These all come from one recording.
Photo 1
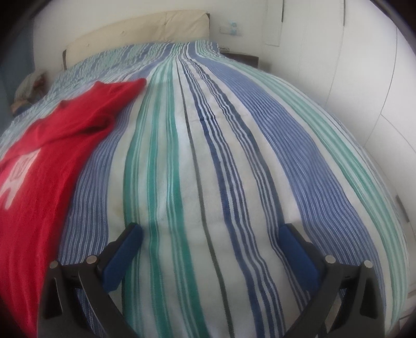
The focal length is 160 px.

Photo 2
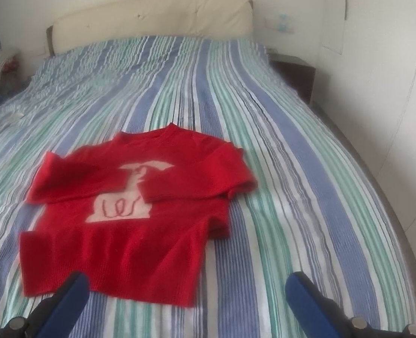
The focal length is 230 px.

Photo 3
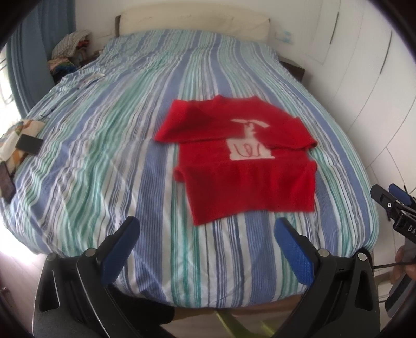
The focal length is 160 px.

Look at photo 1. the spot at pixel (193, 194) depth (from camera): 0.109 meters
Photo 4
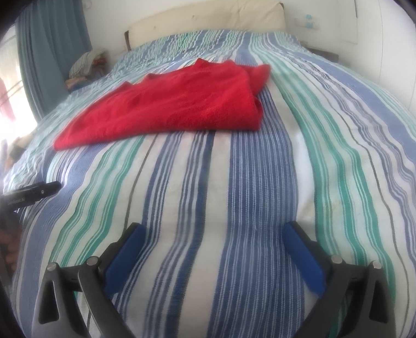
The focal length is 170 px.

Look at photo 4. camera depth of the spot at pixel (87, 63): 1.426 meters
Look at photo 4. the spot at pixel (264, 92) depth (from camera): 0.205 meters
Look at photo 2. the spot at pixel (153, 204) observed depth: 0.395 meters
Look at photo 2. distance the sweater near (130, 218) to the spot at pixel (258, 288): 0.226 meters
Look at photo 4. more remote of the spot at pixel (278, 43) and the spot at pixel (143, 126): the spot at pixel (278, 43)
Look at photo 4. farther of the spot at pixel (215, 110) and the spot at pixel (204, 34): the spot at pixel (204, 34)
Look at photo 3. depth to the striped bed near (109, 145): 0.365 meters
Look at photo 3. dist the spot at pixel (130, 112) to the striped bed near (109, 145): 0.149 meters
